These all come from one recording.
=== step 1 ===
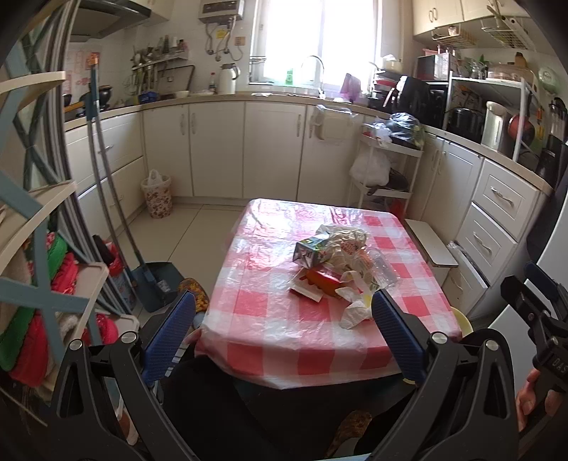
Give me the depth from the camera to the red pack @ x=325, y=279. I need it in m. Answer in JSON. {"value_m": 0.391}
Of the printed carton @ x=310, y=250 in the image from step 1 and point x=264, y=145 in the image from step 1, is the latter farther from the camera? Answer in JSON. {"value": true}
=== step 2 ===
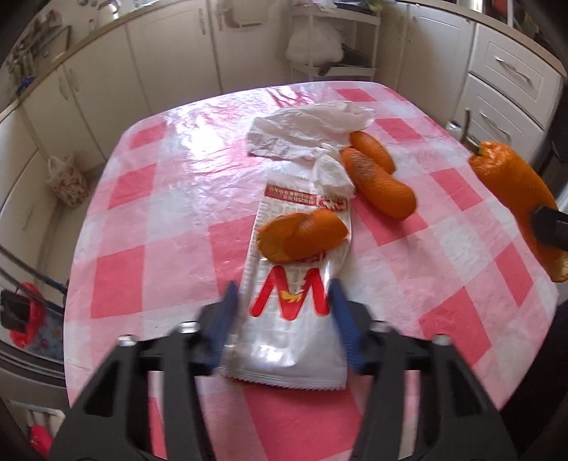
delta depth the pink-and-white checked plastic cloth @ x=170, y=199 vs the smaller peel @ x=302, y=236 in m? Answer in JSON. {"value_m": 0.051}
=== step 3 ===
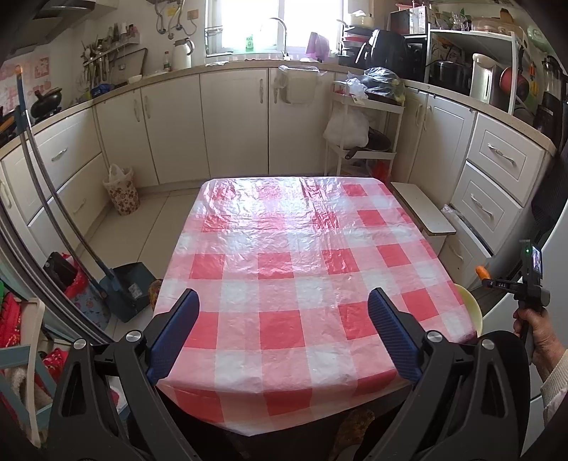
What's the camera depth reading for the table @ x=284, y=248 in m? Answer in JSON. {"value_m": 0.381}
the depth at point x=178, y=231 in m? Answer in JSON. {"value_m": 1.056}
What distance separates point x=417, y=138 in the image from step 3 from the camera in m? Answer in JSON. {"value_m": 0.906}
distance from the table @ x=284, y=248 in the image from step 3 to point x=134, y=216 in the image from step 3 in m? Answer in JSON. {"value_m": 1.203}
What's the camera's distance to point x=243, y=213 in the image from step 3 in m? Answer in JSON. {"value_m": 0.455}
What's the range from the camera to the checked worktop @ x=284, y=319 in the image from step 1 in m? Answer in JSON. {"value_m": 0.342}
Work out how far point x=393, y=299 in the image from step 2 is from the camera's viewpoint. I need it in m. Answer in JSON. {"value_m": 0.119}
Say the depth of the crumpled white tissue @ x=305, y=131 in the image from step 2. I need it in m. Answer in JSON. {"value_m": 0.209}
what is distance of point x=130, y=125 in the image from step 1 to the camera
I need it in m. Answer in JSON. {"value_m": 1.037}
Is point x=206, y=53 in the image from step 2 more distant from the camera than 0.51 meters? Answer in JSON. {"value": true}
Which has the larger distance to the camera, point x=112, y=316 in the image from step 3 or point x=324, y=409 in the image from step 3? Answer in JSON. {"value": "point x=112, y=316 in the image from step 3"}
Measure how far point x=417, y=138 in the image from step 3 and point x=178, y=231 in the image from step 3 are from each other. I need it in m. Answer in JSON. {"value_m": 1.342}
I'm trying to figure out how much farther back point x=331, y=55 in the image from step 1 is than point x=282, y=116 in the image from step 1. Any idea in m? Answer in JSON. {"value_m": 0.202}
